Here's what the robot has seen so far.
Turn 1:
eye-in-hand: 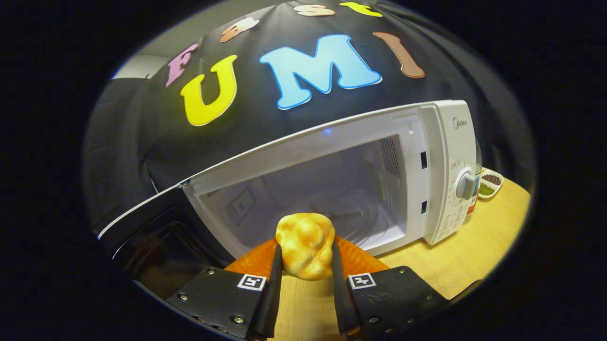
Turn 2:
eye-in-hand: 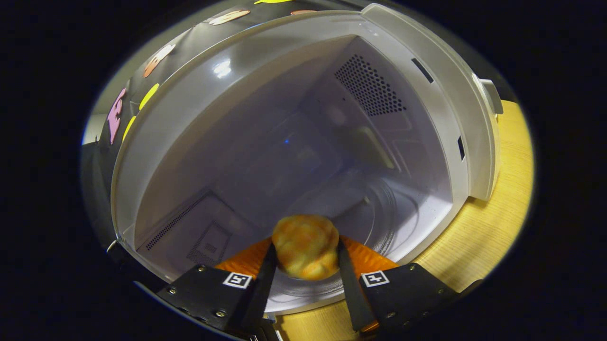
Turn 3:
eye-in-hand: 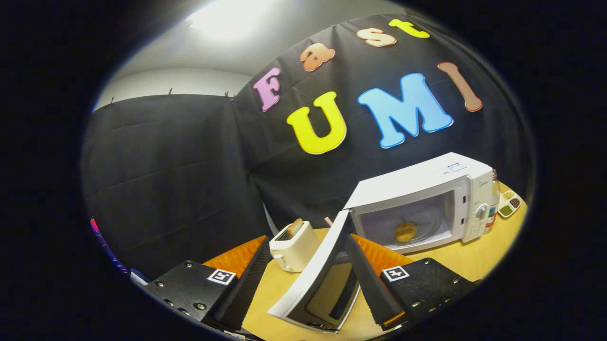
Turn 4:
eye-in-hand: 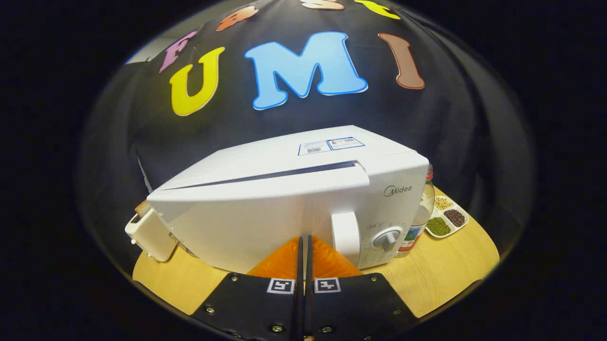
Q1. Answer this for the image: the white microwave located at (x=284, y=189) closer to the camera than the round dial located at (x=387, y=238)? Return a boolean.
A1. True

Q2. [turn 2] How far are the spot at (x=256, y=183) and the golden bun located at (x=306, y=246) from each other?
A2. About 8.7 in

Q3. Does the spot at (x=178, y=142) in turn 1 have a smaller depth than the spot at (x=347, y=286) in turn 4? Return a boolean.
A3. False

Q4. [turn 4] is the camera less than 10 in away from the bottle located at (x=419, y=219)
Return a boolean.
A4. True

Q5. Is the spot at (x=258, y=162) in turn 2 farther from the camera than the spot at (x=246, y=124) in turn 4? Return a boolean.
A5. False

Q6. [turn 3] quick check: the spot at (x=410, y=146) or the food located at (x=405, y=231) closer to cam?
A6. The food located at (x=405, y=231)

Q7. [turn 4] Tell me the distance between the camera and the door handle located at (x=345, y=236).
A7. About 4.6 in

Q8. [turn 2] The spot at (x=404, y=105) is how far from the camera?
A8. About 3.2 in

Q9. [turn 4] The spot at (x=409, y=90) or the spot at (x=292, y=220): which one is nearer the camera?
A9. The spot at (x=292, y=220)

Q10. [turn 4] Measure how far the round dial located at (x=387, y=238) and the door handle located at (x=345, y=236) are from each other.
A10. About 3.2 in

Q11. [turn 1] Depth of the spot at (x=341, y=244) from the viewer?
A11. About 4.6 in

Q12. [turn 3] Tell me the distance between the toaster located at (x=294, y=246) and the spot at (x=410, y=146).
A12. About 24.5 in

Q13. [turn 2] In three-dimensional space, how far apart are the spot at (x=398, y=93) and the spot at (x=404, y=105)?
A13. About 0.4 in

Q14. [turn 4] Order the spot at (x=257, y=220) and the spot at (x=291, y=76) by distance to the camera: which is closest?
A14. The spot at (x=257, y=220)

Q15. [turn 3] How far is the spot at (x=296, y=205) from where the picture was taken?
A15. About 36.4 in

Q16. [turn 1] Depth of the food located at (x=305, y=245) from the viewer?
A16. About 4.4 in

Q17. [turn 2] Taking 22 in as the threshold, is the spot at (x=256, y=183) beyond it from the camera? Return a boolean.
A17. False

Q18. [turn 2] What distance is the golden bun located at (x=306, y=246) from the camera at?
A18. About 4.1 in

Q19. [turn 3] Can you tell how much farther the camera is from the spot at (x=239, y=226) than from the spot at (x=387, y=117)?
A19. About 10.8 in

